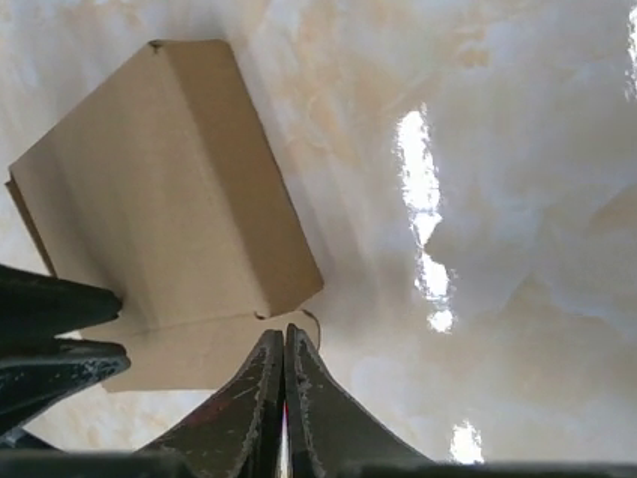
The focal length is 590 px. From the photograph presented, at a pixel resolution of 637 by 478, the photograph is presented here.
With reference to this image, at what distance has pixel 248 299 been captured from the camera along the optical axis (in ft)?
0.56

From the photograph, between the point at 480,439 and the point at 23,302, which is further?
the point at 23,302

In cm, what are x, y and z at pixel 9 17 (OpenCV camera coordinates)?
(-13.6, -9.8, 25.6)

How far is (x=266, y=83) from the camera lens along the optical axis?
175mm

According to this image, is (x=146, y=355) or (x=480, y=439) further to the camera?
(x=146, y=355)

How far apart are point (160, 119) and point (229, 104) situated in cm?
2.1

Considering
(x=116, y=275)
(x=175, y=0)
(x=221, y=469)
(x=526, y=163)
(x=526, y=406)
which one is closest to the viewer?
(x=221, y=469)

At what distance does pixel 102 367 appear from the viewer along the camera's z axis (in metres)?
0.20

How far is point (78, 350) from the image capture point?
0.20 m

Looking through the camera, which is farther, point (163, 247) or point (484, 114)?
point (163, 247)

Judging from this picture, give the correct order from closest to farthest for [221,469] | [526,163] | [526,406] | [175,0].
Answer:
[221,469] → [526,163] → [526,406] → [175,0]

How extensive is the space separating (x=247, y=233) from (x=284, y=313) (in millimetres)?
26

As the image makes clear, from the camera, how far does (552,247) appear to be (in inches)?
5.37

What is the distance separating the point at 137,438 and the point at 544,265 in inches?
10.24

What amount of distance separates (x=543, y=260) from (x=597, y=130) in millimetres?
32

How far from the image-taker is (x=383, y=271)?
6.71 inches

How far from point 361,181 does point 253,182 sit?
3.3 centimetres

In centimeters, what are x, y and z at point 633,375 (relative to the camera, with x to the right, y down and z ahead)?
(7.2, 3.1, 13.4)

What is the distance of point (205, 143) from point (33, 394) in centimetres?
10.8

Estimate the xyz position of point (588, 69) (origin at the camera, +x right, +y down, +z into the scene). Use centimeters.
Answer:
(5.4, -3.4, 12.0)

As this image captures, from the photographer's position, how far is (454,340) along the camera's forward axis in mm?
163

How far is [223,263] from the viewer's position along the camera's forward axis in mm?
174

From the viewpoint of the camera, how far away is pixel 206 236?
0.575 ft
